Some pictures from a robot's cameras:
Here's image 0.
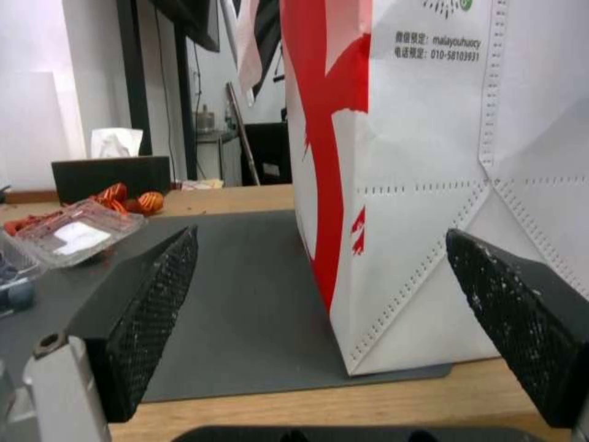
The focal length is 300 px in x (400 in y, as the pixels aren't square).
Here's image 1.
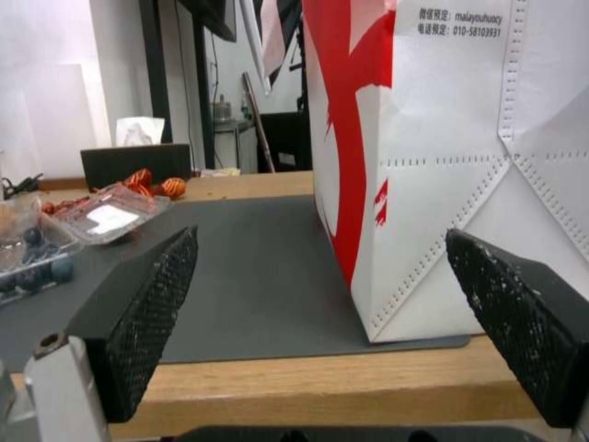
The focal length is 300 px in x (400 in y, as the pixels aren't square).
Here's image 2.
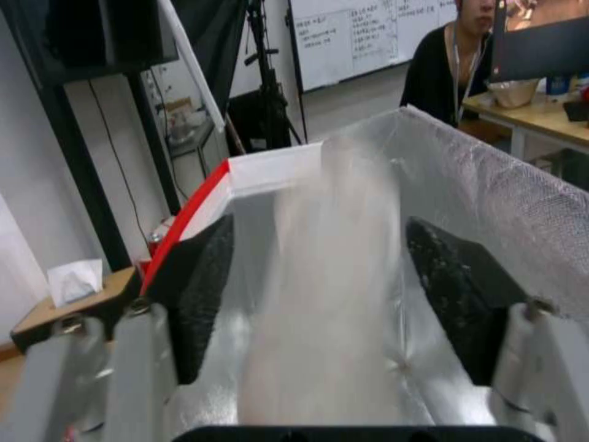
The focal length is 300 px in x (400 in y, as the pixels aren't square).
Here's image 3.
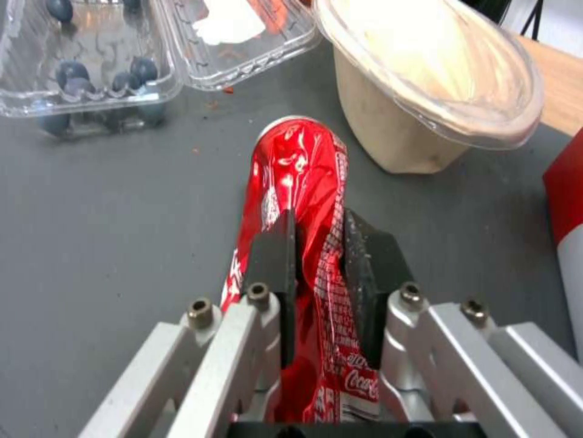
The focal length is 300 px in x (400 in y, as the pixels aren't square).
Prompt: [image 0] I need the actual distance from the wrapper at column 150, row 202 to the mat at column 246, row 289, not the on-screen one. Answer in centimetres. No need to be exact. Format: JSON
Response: {"value_cm": 36}

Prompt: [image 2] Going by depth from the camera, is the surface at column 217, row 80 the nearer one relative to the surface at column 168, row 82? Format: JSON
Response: {"value": true}

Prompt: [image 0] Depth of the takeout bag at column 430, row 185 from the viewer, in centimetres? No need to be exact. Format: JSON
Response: {"value_cm": 18}

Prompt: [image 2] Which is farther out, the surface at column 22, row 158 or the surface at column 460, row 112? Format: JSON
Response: {"value": "surface at column 460, row 112"}

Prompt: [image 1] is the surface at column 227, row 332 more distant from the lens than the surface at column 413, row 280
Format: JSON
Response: {"value": true}

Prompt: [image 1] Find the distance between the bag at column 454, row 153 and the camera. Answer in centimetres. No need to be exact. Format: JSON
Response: {"value_cm": 18}

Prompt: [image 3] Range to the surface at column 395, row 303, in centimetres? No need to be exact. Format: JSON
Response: {"value_cm": 8}

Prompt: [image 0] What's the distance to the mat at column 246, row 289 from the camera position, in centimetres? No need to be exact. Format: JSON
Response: {"value_cm": 32}

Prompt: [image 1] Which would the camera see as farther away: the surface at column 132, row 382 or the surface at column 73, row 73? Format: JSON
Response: {"value": "surface at column 73, row 73"}

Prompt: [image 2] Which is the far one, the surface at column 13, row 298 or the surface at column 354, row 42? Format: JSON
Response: {"value": "surface at column 354, row 42"}

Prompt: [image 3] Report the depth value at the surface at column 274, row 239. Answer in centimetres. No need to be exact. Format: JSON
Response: {"value_cm": 10}

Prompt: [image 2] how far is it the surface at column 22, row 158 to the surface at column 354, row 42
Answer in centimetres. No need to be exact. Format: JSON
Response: {"value_cm": 211}

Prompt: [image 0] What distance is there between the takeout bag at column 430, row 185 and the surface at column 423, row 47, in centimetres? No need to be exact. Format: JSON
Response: {"value_cm": 6}

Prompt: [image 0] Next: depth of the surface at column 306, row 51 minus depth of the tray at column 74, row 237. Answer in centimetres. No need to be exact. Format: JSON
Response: {"value_cm": -17}

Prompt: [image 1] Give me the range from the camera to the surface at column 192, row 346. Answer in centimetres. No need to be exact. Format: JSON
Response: {"value_cm": 22}

